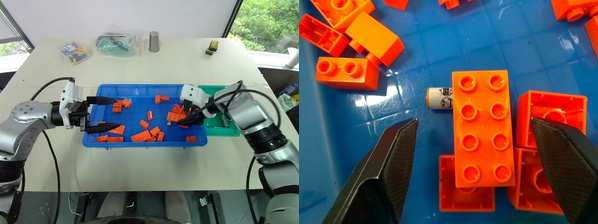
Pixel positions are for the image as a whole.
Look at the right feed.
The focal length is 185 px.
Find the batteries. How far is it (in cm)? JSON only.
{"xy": [439, 98], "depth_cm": 11.3}
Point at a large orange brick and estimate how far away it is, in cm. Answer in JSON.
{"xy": [480, 127], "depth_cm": 9.4}
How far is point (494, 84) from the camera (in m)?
0.099
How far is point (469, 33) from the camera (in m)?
0.134
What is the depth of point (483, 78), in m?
0.098
